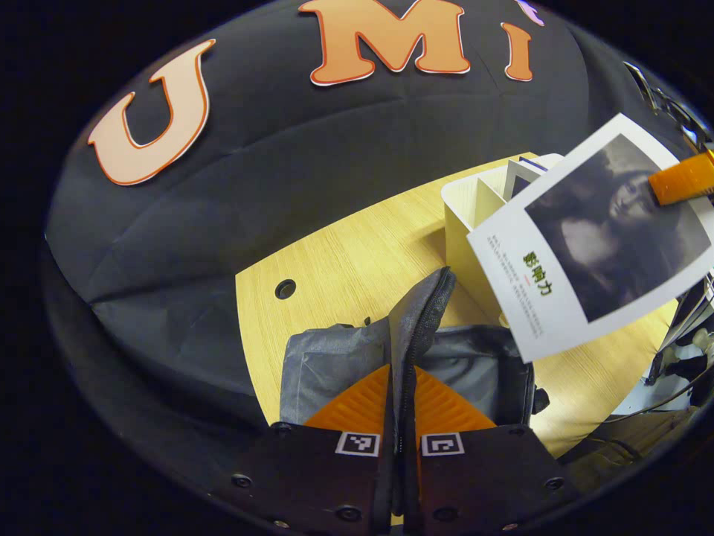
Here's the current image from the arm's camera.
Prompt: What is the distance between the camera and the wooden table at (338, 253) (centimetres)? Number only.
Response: 55.9

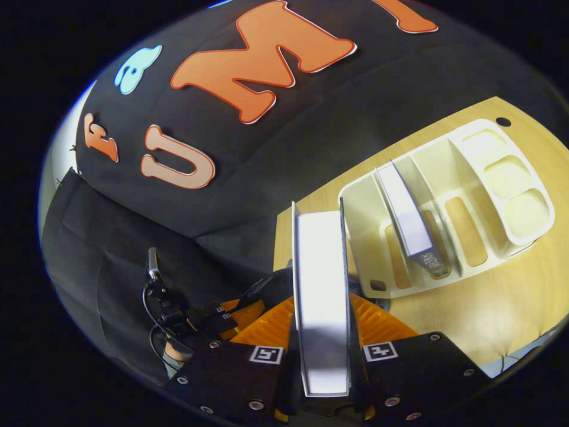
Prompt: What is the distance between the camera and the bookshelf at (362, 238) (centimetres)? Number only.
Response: 34.7

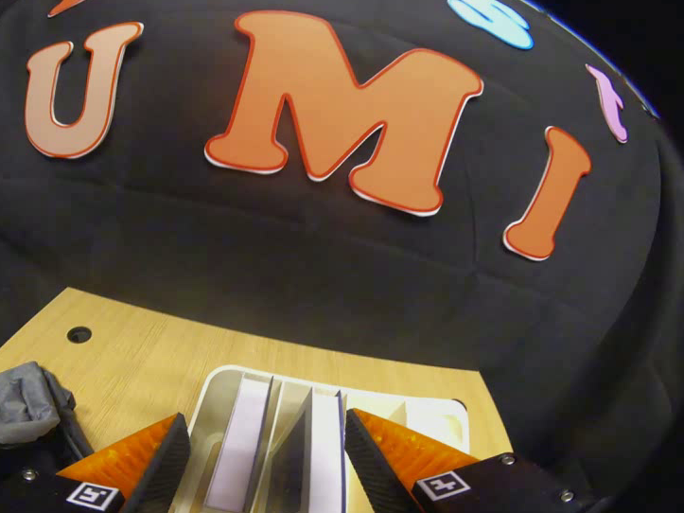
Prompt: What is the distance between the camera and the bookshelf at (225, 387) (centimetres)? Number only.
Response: 28.5

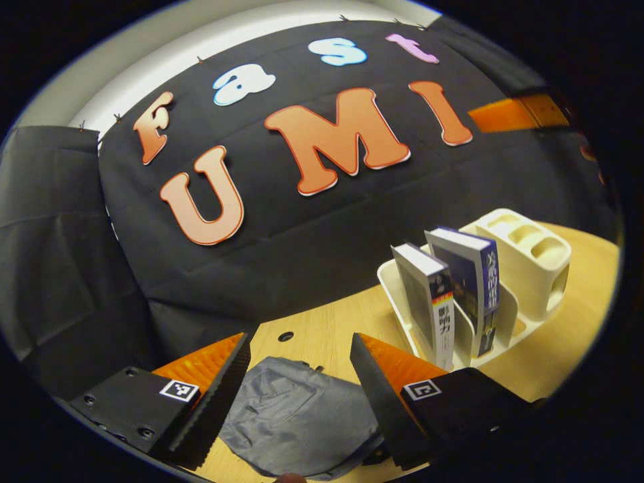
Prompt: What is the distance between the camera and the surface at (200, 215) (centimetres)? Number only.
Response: 62.5

